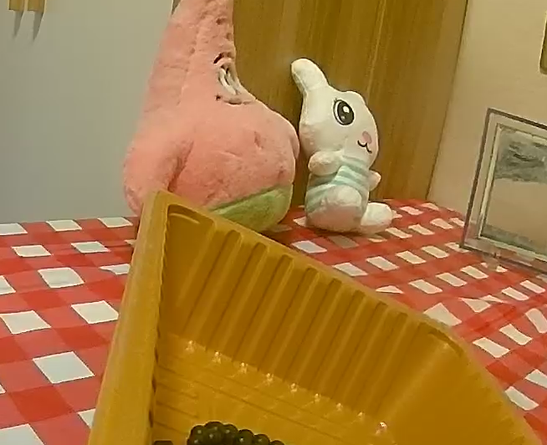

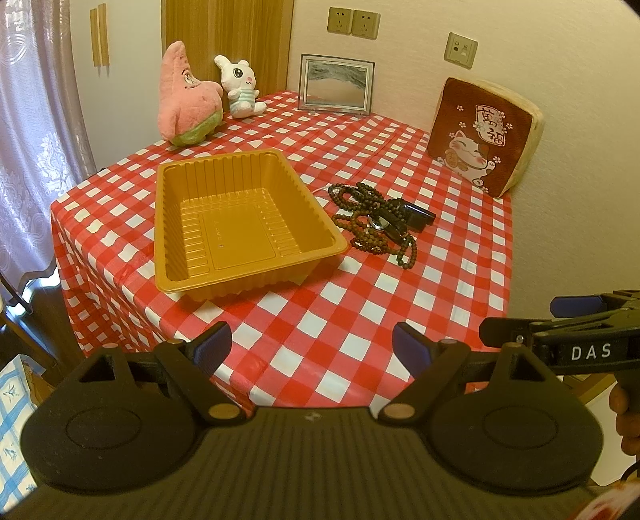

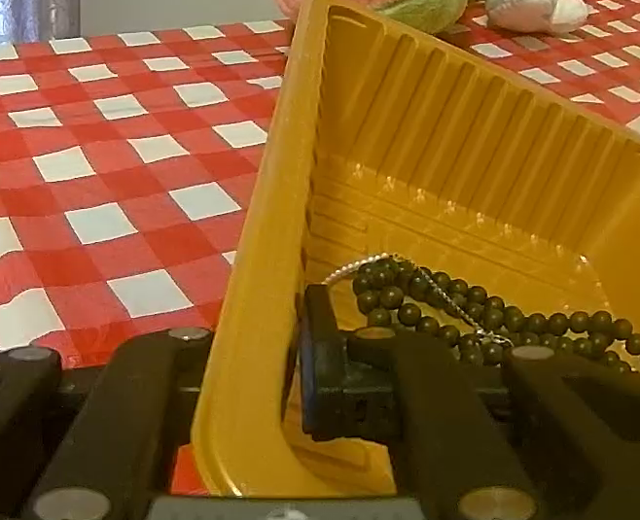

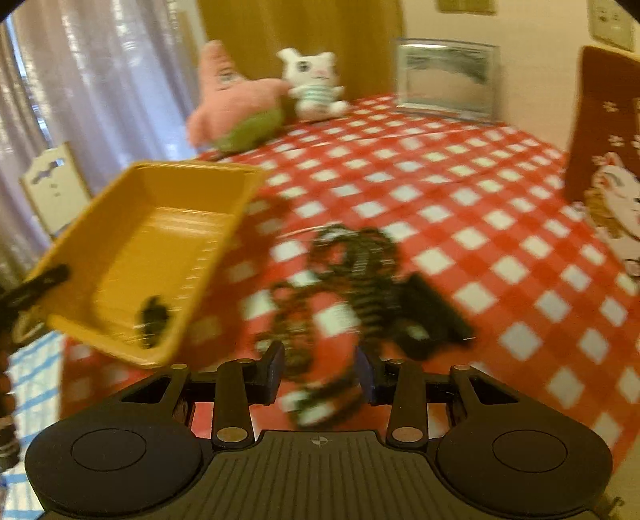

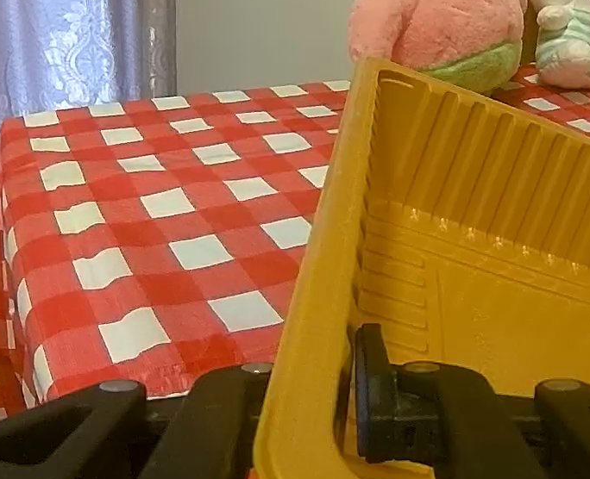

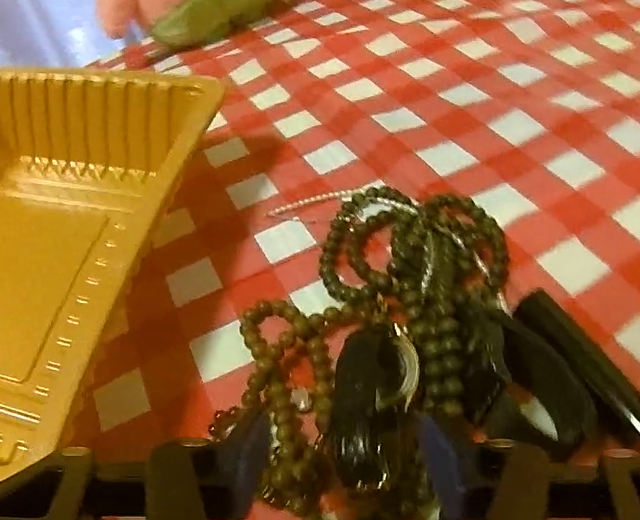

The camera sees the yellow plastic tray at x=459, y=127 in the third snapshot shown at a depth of 33 centimetres.
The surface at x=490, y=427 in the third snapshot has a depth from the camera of 8 centimetres.
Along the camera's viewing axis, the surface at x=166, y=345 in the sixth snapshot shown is 26 centimetres out.
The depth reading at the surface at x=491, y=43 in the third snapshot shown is 60 centimetres.
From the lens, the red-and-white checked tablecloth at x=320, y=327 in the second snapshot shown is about 33 centimetres away.
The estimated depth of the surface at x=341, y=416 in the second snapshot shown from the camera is 6 centimetres.
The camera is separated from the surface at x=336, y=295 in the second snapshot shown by 36 centimetres.
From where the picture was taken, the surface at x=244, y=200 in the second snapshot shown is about 48 centimetres away.
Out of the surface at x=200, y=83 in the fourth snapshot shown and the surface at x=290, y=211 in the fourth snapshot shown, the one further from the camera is the surface at x=200, y=83 in the fourth snapshot shown.
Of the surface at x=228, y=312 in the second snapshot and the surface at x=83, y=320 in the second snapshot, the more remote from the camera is the surface at x=83, y=320 in the second snapshot.
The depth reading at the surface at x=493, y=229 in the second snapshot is 50 centimetres.
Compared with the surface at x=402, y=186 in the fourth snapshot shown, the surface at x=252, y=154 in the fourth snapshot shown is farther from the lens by 17 centimetres.
